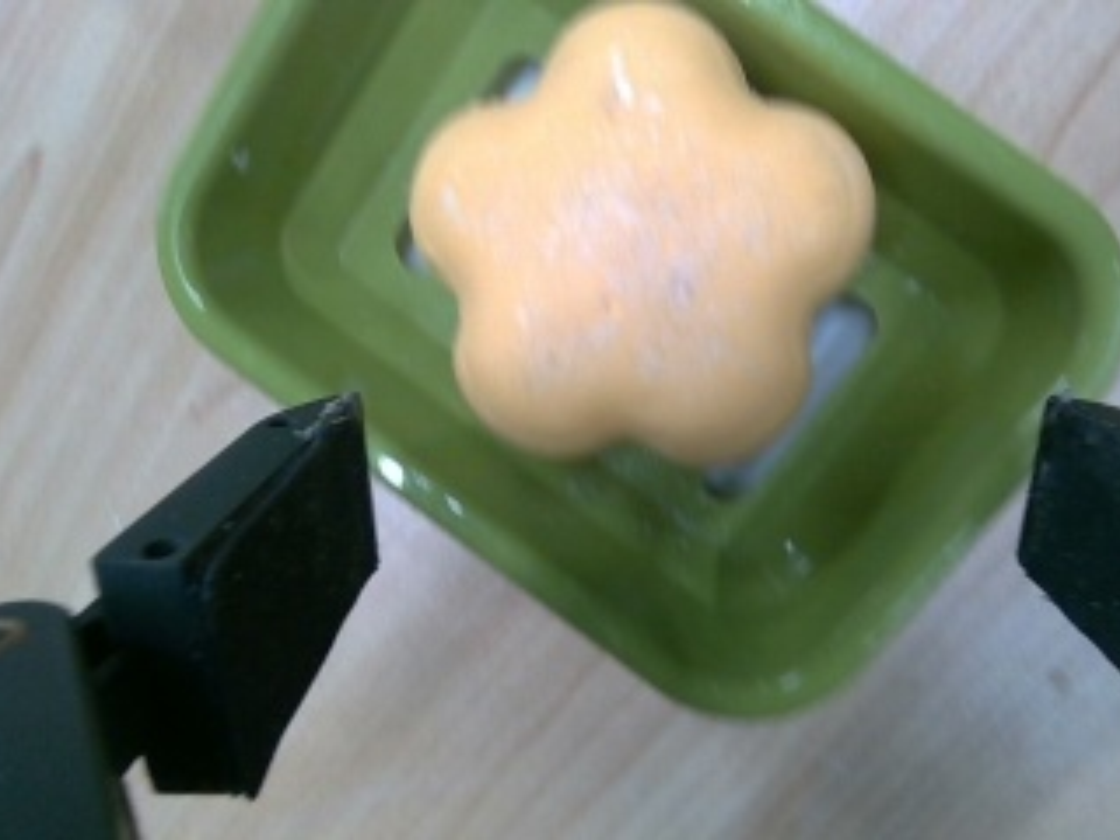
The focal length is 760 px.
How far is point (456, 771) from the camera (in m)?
0.162
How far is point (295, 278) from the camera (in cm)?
12.9
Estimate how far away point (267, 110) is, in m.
0.115
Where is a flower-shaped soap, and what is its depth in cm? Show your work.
Position in the image: (642, 211)
Edge pixels: (494, 425), (754, 99)
Size in the image = √((754 - 494)² + (425 - 99)²) = 417 px
True size ≈ 5.4 cm
Distance = focal length · true size / size in the image = 760 · 5.4 / 417 = 9.8 cm
